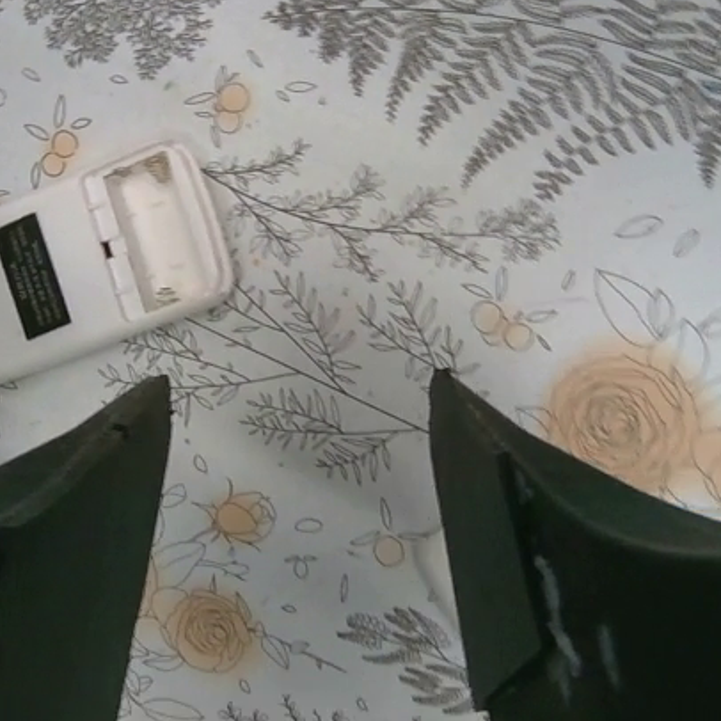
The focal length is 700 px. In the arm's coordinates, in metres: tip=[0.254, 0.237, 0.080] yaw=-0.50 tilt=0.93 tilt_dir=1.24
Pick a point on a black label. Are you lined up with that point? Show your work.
Black label: pixel (31, 277)
Going straight down, the gripper lands at: (348, 375)
Error right in the image ≈ -0.097 m
Error up in the image ≈ 0.030 m
Image right, in the arm's axes = (cos(yaw), sin(yaw)) = (cos(-0.50), sin(-0.50)) = (0.878, -0.479)
Image up, in the arm's axes = (-sin(yaw), cos(yaw)) = (0.479, 0.878)
Move = error right × image right + error up × image up = -0.097 × (0.878, -0.479) + 0.030 × (0.479, 0.878) = (-0.071, 0.073) m
New position = tip + move = (0.254, 0.237) + (-0.071, 0.073) = (0.183, 0.310) m
Length of the move = √((-0.071)² + 0.073²) = 0.102 m
Lined up (within 0.02 m)? 0.102 ≥ 0.02, so no
